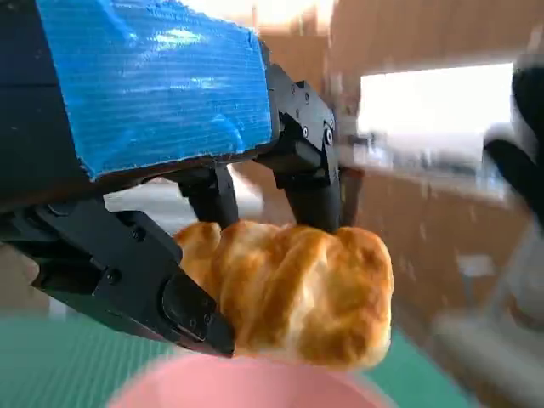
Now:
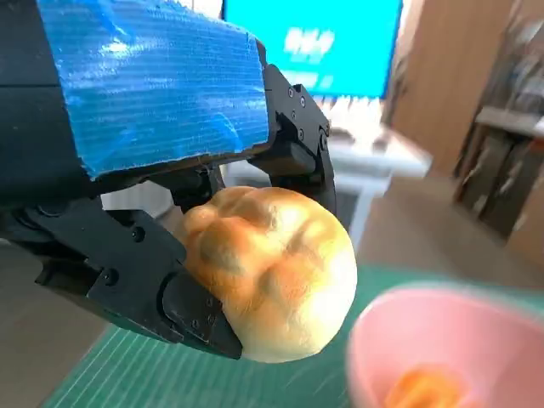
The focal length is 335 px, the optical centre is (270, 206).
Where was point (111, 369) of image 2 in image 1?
out of view
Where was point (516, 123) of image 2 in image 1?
[339, 153]
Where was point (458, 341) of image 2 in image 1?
[246, 381]
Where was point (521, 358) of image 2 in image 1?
[296, 382]
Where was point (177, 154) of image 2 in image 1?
on the gripper
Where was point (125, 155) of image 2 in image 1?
on the gripper
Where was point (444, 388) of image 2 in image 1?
out of view
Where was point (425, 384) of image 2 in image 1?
out of view
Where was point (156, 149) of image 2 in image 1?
on the gripper
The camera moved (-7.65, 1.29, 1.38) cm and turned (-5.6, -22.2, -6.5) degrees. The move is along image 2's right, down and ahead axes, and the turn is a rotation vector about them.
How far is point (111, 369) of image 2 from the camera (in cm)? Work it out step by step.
In image 1: out of view, so can't triangulate
Depth by eye ~ 26.3 cm
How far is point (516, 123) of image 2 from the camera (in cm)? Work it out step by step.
In image 1: (339, 153)
Lens distortion: small
Without the rotation = (339, 153) rotated by (5.6, 22.2, 6.5) degrees = (507, 124)
Shift in x = 507 - 516 = -9 px, too small to triangulate
Depth by eye ~ 239.0 cm
